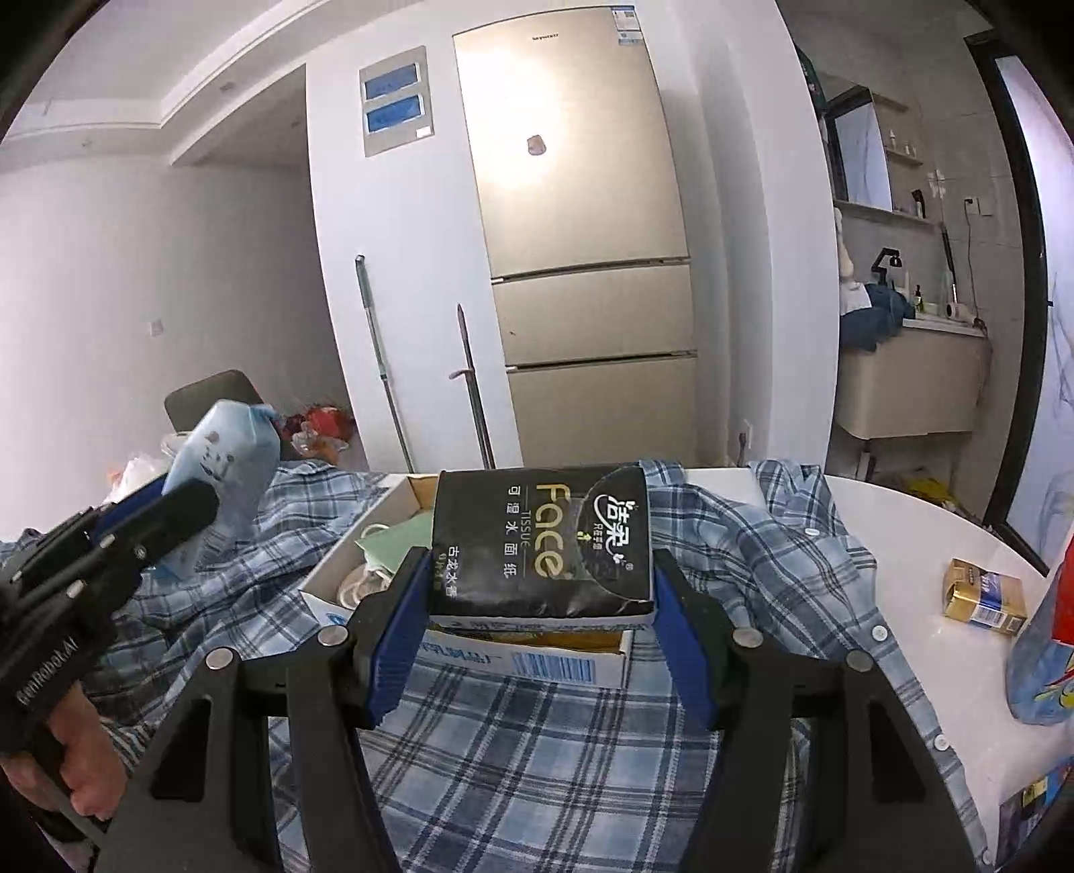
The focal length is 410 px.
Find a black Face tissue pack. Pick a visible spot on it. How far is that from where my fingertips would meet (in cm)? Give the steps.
Where the fingertips would meet: pixel (538, 562), depth ≈ 12.9 cm
Black Face tissue pack: pixel (531, 550), depth ≈ 11.1 cm
Ahead = object depth - fingertip depth = 11.1 - 12.9 = -1.8 cm
Right of the fingertips ≈ -0.2 cm
Down from the fingertips ≈ -0.9 cm
Total distance = √(ahead² + right² + down²) = √((-1.8)² + (-0.2)² + (-0.9)²) = 2.0 cm
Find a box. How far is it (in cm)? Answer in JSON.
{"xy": [538, 659], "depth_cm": 21.4}
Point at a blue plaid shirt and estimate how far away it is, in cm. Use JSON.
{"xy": [490, 774], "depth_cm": 17.0}
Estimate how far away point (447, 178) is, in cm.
136.8
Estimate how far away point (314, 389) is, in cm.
317.1
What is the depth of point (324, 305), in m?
3.21
